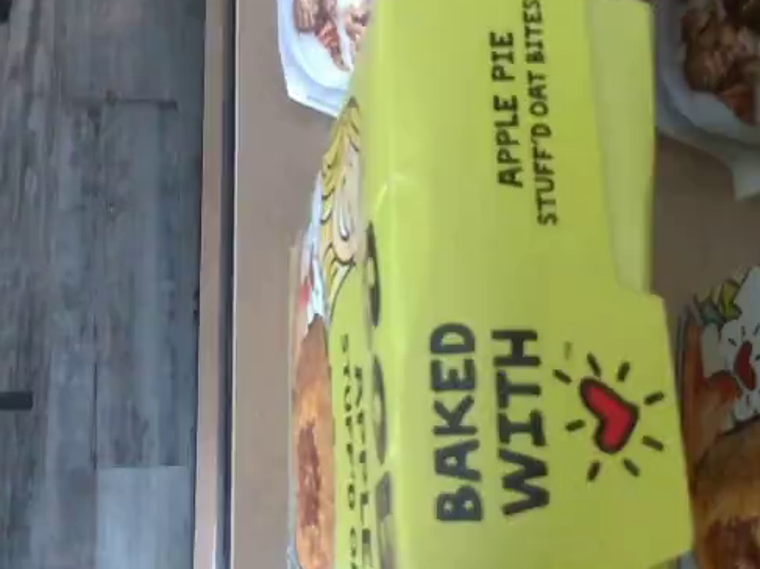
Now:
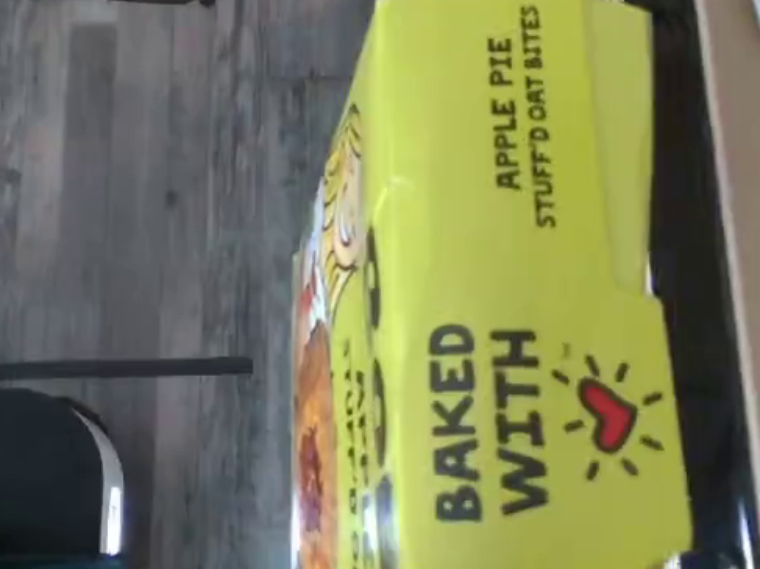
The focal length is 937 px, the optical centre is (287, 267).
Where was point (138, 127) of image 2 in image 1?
out of view
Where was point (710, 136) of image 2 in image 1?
[226, 205]
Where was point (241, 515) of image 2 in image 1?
[12, 558]
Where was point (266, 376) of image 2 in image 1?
[46, 411]
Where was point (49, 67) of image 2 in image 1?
out of view
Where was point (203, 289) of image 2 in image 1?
out of view
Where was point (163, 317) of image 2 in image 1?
out of view
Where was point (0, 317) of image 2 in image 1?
out of view
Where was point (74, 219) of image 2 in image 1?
out of view
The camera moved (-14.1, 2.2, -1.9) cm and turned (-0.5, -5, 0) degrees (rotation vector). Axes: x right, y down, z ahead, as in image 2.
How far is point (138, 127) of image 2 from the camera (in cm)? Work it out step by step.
Match in image 1: out of view, so can't triangulate
Estimated depth: about 110.0 cm
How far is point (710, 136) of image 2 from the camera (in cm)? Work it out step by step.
Match in image 1: (226, 205)
Lens distortion: small
With the camera's turn undone = (226, 205) rotated by (0.5, 5, 0) degrees = (308, 197)
Disparity in x = 308 - 710 = -402 px
Pixels from centre = 308 - 287 = 21 px
Depth = (focal length * move right - pixels from centre * move ahead) / disparity = (937 * (-14.1) - 21 * (-1.9)) / (-402) = (-13211.7 - (-39.9)) / (-402) = -13171.8 / (-402) = 32.8 cm
